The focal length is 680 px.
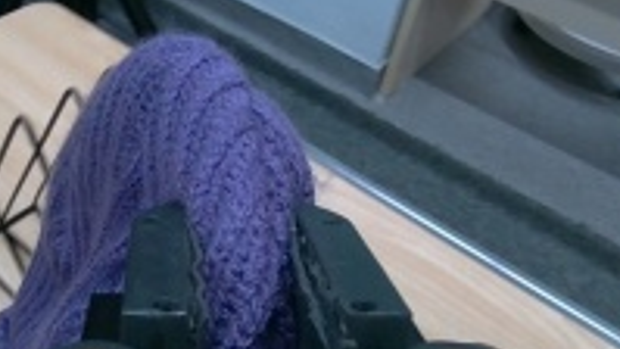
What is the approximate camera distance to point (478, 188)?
1508 mm

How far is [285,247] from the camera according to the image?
10.2 cm

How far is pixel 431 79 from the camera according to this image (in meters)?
1.773

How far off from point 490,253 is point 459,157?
0.881 ft

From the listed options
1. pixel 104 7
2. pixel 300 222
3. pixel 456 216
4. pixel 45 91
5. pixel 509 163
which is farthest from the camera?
pixel 104 7

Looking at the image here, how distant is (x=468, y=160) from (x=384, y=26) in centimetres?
34.7

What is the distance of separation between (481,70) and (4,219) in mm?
1545

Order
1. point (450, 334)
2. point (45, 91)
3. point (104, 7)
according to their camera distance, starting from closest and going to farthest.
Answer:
point (450, 334) < point (45, 91) < point (104, 7)

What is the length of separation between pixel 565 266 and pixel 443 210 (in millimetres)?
243

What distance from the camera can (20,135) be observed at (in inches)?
21.08

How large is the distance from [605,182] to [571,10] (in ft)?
1.352

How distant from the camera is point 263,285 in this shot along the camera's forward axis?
9.4 centimetres

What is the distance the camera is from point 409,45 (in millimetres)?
1622

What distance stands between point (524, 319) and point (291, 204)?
16.80 inches

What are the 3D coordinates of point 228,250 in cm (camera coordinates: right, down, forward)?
(-1.2, 1.1, 9.6)

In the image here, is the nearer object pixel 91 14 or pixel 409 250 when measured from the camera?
pixel 409 250

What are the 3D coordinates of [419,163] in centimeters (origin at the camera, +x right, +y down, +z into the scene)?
(22.5, -2.1, 153.5)

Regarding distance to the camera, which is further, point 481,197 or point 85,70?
point 481,197

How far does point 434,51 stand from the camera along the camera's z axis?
1.816 metres

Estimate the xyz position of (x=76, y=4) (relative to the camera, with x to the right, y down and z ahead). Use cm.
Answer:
(-56.3, -41.3, 158.7)

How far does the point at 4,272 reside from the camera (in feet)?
1.425

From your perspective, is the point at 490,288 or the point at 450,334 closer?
the point at 450,334

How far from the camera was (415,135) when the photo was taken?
159.6cm
